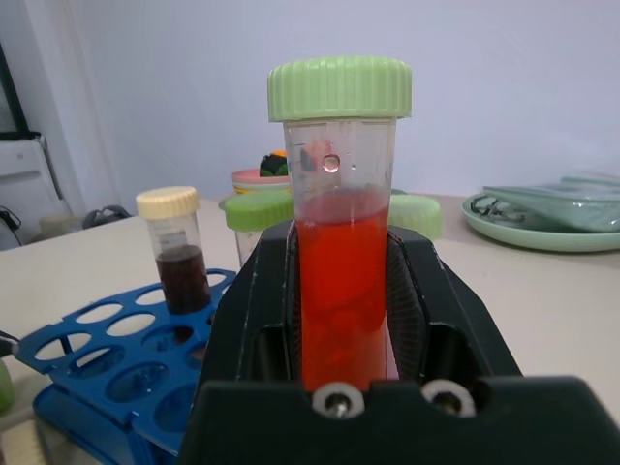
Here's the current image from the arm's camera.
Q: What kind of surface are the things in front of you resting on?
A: They are resting on a pale, plain tabletop.
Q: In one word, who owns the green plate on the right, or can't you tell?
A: Unknown
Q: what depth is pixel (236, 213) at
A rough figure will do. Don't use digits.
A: one hundred fifty-eight millimetres
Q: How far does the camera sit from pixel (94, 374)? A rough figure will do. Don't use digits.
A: one hundred eighty-eight millimetres
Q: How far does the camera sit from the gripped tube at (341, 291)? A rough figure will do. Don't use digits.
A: ninety millimetres
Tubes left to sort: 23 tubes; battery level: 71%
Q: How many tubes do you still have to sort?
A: 23 tubes
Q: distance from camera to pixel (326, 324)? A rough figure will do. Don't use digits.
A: ninety-two millimetres
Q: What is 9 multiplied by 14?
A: 126
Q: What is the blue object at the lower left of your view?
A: A tube rack
